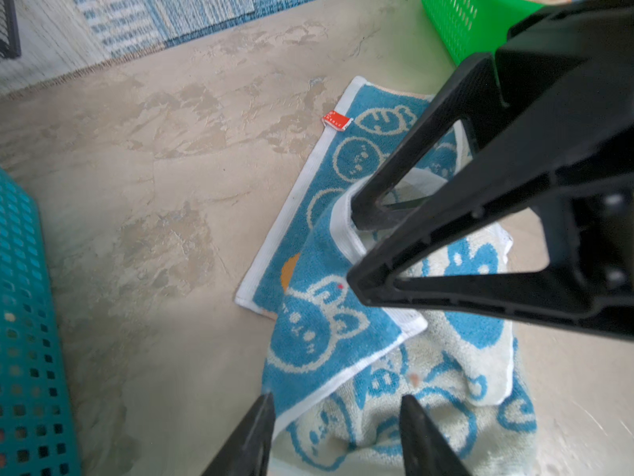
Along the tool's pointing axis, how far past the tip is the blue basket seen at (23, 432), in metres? 0.020 metres
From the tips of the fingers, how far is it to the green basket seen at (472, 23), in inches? 12.0 inches
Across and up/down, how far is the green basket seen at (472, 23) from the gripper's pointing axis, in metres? right: 0.130 metres, up: 0.137 metres
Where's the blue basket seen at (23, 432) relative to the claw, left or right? left
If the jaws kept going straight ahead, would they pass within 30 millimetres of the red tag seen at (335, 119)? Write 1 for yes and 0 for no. 0
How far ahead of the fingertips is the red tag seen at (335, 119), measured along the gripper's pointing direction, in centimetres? 22.5 centimetres
